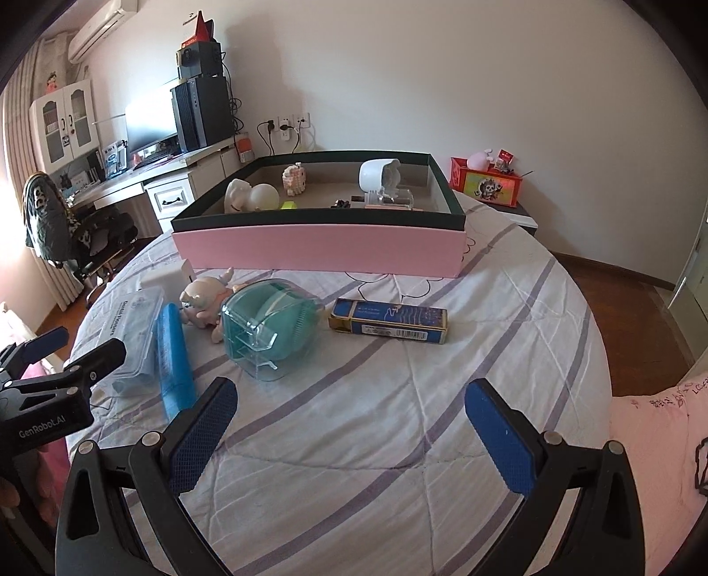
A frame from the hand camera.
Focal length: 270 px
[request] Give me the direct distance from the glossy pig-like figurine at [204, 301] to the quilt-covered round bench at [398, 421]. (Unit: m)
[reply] 0.153
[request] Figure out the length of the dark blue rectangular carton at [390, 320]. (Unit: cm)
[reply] 8.0
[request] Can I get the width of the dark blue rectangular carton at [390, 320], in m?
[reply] 0.023
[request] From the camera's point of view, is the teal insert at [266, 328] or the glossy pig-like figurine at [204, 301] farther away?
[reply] glossy pig-like figurine
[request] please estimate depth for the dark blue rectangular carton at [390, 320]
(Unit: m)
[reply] 0.179
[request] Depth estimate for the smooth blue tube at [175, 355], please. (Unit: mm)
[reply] 151
